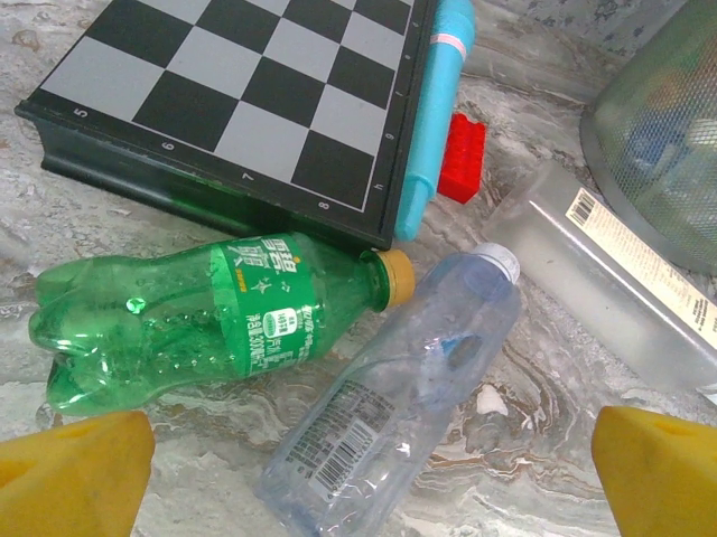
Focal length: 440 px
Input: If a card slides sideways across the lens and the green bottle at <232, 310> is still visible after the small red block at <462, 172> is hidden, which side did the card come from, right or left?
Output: Right
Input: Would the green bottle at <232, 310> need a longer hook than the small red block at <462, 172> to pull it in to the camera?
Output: No
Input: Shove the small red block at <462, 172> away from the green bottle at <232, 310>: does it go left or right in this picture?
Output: Right
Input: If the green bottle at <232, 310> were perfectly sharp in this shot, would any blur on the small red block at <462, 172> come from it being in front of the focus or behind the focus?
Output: Behind the focus
